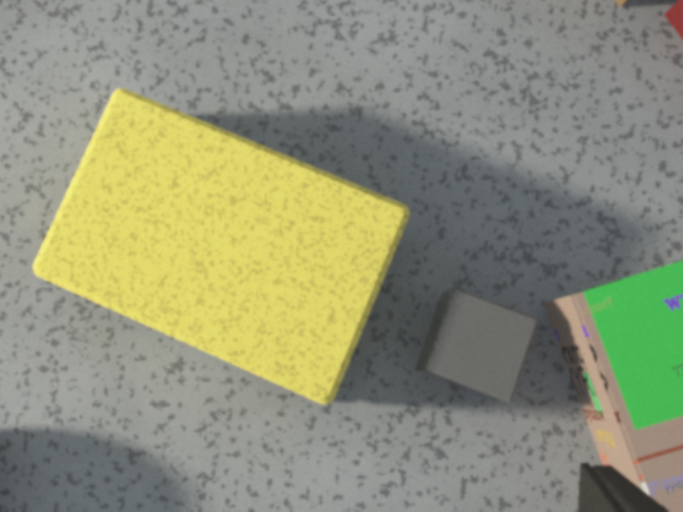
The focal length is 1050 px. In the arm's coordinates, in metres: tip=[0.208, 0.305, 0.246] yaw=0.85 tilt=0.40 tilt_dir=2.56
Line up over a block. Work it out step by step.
Block: pixel (476, 344)
Spot straight below the gripper: (257, 431)
Offset right in the picture ≈ 0.068 m
Offset up in the picture ≈ 0.026 m
Picture right, in the arm's axes = (cos(yaw), sin(yaw)) = (cos(0.85), sin(0.85)) = (0.660, 0.751)
Picture up, in the arm's axes = (-sin(yaw), cos(yaw)) = (-0.751, 0.660)
Move = offset right · picture right + offset up · picture up = 0.068 · (0.660, 0.751) + 0.026 · (-0.751, 0.660) = (0.025, 0.068) m
New position = tip + move = (0.208, 0.305) + (0.025, 0.068) = (0.233, 0.373) m
Distance to move = √(0.025² + 0.068²) = 0.072 m
Lined up already (within 0.02 m)? 0.072 ≥ 0.02, so no
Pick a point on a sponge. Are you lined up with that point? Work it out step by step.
Sponge: pixel (223, 243)
Spot straight below the gripper: (257, 431)
Offset right in the picture ≈ -0.008 m
Offset up in the picture ≈ 0.057 m
Picture right, in the arm's axes = (cos(yaw), sin(yaw)) = (cos(0.85), sin(0.85)) = (0.660, 0.751)
Picture up, in the arm's axes = (-sin(yaw), cos(yaw)) = (-0.751, 0.660)
Move = offset right · picture right + offset up · picture up = -0.008 · (0.660, 0.751) + 0.057 · (-0.751, 0.660) = (-0.048, 0.032) m
New position = tip + move = (0.208, 0.305) + (-0.048, 0.032) = (0.160, 0.337) m
Distance to move = √((-0.048)² + 0.032²) = 0.058 m
Lined up (within 0.02 m)? 0.058 ≥ 0.02, so no
